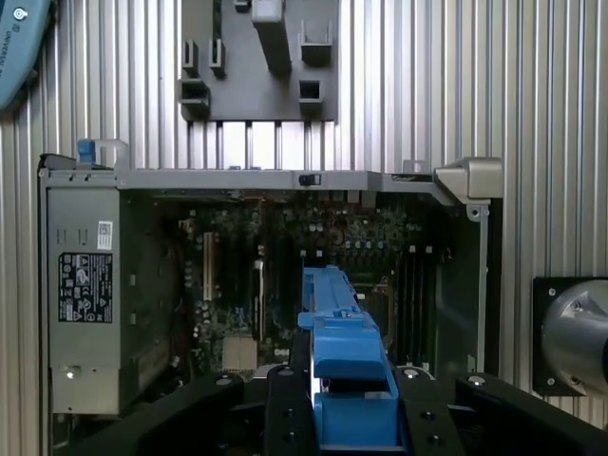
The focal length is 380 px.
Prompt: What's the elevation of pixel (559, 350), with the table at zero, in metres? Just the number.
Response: 0.028

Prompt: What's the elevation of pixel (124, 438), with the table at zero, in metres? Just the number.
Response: 0.422

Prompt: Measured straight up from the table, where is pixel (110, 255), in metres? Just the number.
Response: 0.165

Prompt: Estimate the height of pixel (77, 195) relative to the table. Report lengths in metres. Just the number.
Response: 0.166

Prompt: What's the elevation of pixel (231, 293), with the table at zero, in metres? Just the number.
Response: 0.020

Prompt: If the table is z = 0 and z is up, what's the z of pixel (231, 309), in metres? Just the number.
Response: 0.020

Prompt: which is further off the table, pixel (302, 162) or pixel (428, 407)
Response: pixel (428, 407)

